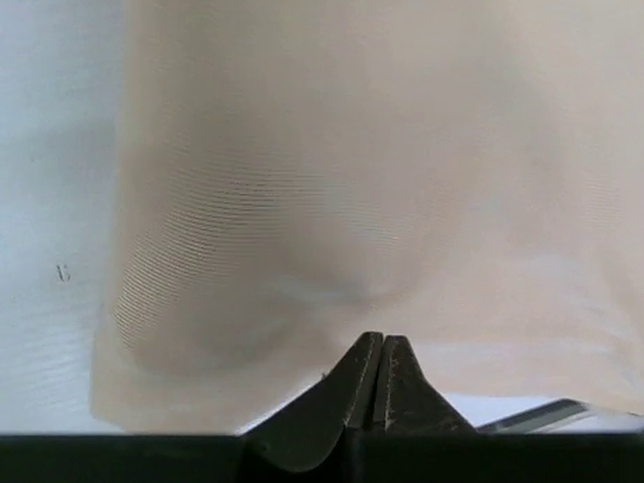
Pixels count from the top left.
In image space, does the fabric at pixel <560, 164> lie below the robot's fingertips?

No.

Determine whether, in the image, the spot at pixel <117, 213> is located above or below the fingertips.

In the image, the spot at pixel <117, 213> is above the fingertips.

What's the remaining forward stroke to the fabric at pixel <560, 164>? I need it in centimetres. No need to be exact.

Along the gripper's pointing direction, the fabric at pixel <560, 164> lies ahead of the fingertips by 6 cm.

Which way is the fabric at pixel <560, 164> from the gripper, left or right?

To grasp the fabric at pixel <560, 164>, the jaws have to slide right.

